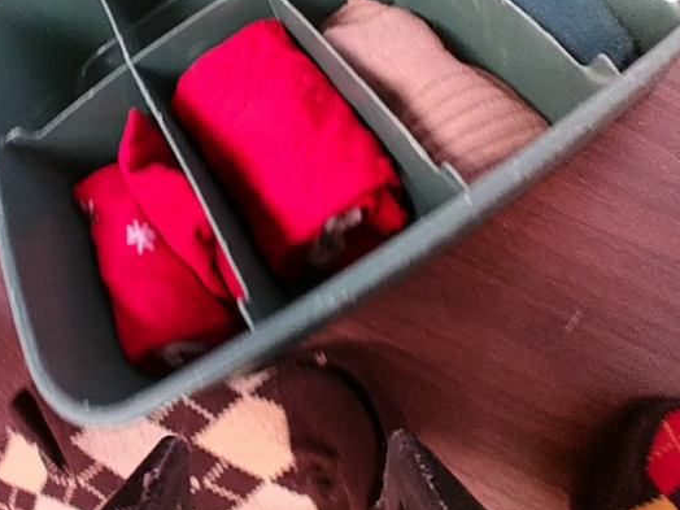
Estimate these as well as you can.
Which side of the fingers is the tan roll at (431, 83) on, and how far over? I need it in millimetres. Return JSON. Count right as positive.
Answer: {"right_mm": 46}
